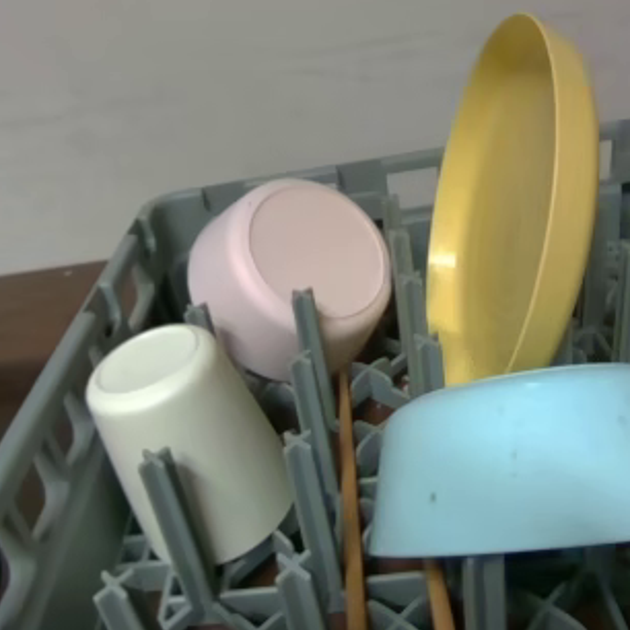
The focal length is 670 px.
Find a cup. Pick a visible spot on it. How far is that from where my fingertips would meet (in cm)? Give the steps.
Where the fingertips would meet: at (311, 567), depth ≈ 9.5 cm
Cup: at (169, 398), depth ≈ 25.1 cm
Ahead = object depth − fingertip depth = 25.1 − 9.5 = 15.6 cm
Right of the fingertips ≈ -5.3 cm
Down from the fingertips ≈ -0.6 cm
Distance = √(ahead² + right² + down²) = √(15.6² + (-5.3)² + (-0.6)²) = 16.5 cm
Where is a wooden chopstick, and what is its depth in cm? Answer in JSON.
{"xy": [357, 620], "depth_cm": 24.6}
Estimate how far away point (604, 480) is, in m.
0.171
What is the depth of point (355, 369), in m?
0.378
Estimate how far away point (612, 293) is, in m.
0.406
